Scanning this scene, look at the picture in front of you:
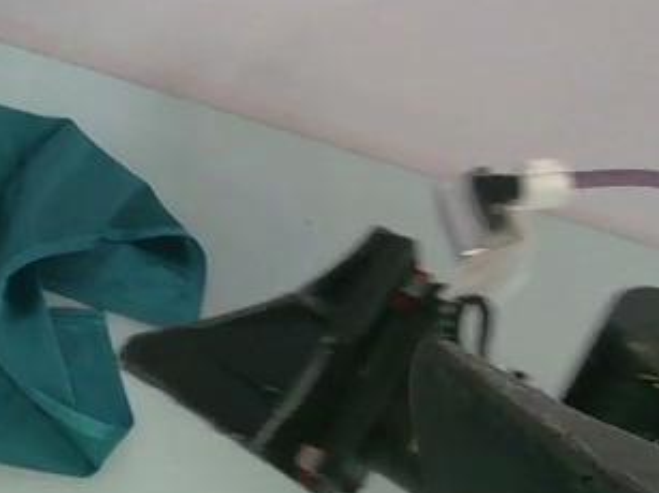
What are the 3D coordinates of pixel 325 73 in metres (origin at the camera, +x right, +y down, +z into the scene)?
(-0.007, -0.127, 0.690)

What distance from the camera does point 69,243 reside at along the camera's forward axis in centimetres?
49.7

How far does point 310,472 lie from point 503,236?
129 mm

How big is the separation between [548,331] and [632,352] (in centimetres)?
44.5

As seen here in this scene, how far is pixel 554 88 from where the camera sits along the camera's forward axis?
73.2 cm

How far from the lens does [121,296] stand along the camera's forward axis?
1.799 feet

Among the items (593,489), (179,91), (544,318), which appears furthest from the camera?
(544,318)

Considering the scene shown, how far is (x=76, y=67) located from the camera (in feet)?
2.119

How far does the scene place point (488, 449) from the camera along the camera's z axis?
0.120 m

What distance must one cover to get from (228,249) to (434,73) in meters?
0.209

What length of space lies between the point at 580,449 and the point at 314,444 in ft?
0.882

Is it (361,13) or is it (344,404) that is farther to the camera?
(361,13)

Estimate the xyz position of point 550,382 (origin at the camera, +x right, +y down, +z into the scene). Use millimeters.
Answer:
(156, 100, 717)

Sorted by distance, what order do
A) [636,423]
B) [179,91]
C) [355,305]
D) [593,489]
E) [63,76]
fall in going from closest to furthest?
1. [593,489]
2. [636,423]
3. [355,305]
4. [63,76]
5. [179,91]

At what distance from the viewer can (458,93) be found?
722 mm

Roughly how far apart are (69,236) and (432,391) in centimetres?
39.9

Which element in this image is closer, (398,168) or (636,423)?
(636,423)

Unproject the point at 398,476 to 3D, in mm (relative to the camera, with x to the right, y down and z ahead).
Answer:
(25, 93, 384)

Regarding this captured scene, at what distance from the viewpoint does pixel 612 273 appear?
0.844 meters

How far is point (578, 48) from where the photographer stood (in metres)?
0.702

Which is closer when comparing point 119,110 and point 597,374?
point 597,374

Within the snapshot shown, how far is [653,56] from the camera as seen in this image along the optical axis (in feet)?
2.360

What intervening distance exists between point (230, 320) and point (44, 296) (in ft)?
0.606
